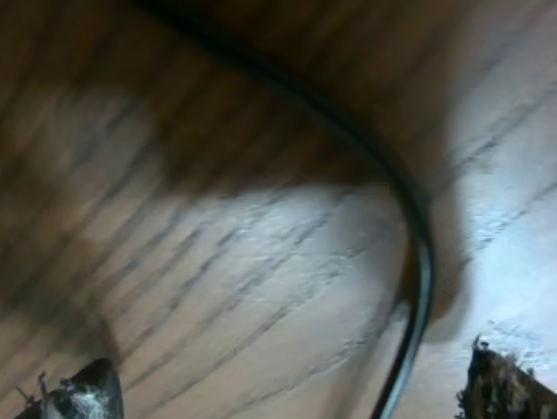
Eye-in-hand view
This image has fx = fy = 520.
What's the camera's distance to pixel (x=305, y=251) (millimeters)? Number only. 83
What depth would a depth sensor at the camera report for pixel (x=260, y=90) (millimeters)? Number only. 67
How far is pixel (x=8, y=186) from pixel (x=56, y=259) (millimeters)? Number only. 14
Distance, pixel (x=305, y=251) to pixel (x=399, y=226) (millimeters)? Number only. 15
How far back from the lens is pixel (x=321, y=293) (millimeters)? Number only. 89
